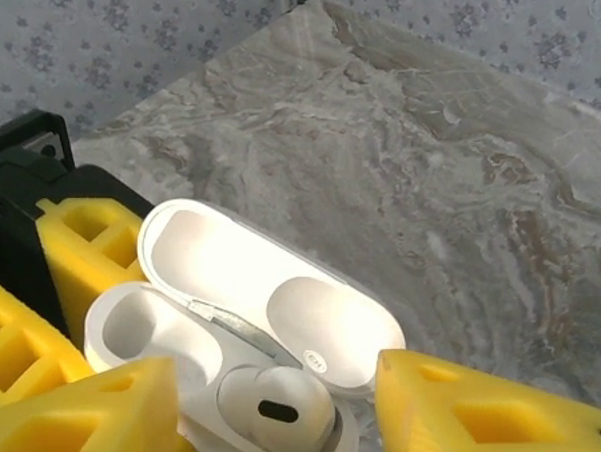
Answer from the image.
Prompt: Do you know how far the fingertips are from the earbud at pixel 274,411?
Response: 0.4 inches

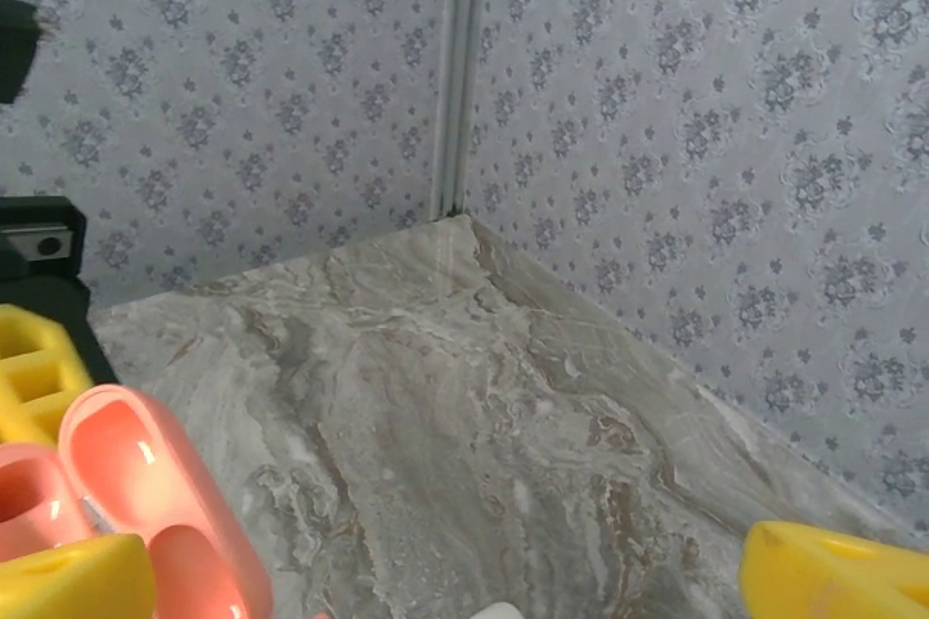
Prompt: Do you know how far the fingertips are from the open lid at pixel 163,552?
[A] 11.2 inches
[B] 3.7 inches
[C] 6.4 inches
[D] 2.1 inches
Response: D

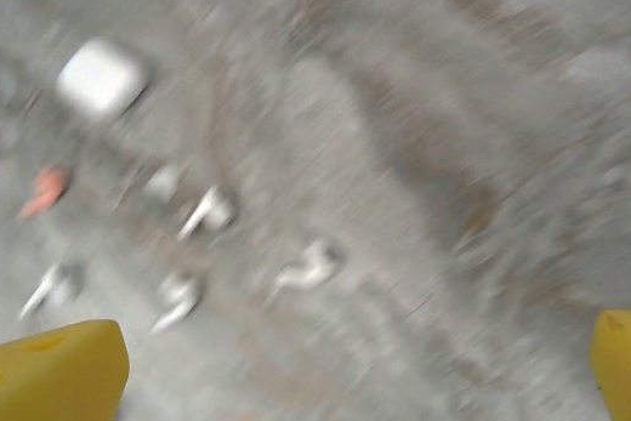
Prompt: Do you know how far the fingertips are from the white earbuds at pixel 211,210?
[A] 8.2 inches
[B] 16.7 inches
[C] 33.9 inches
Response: A

